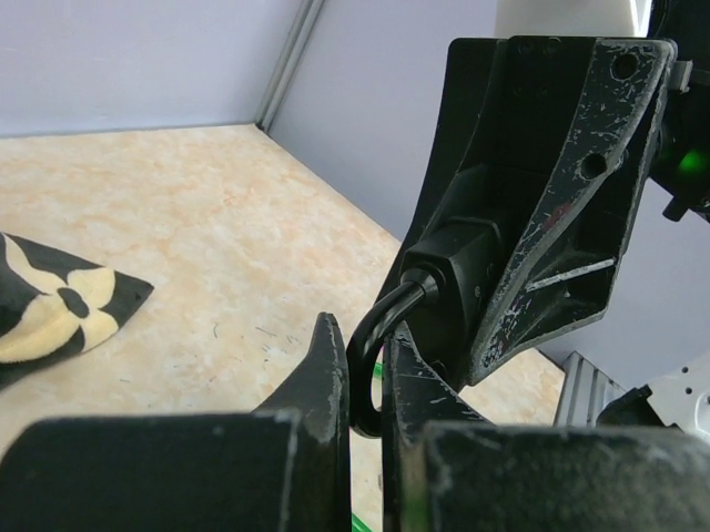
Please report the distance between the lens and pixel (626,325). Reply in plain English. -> The camera is separated from pixel (626,325) by 750 millimetres.
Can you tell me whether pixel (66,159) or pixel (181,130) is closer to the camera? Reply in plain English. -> Of pixel (66,159) and pixel (181,130), nearest the camera position is pixel (66,159).
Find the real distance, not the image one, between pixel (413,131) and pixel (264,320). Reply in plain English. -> distance from pixel (413,131) to pixel (264,320) is roughly 470 millimetres
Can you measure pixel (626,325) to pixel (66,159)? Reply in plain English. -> The distance from pixel (626,325) to pixel (66,159) is 828 millimetres.
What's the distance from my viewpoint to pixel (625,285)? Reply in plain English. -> Pixel (625,285) appears at a camera distance of 734 millimetres.
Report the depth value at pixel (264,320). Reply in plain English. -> Looking through the camera, pixel (264,320) is about 528 millimetres away.
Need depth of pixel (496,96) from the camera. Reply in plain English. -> Seen from the camera, pixel (496,96) lies at a depth of 187 millimetres.
